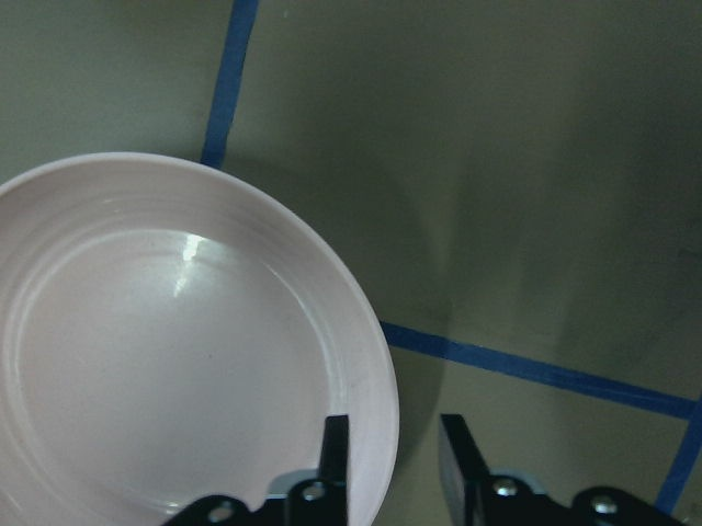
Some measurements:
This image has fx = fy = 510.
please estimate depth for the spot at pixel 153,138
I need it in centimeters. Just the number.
21.7
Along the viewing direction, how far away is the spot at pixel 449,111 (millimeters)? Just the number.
213
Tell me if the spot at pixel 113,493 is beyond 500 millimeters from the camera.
no
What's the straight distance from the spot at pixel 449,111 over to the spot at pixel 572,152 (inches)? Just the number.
2.2
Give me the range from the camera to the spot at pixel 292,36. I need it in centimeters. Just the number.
20.9
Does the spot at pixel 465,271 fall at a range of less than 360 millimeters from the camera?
yes
